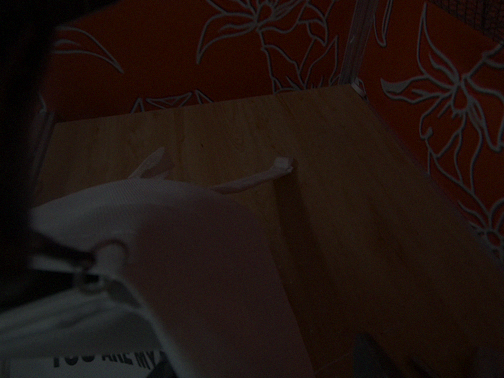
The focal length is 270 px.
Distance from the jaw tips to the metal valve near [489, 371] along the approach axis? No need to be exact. approx. 12 cm
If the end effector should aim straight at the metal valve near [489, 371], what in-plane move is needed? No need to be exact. right 24 cm; down 21 cm
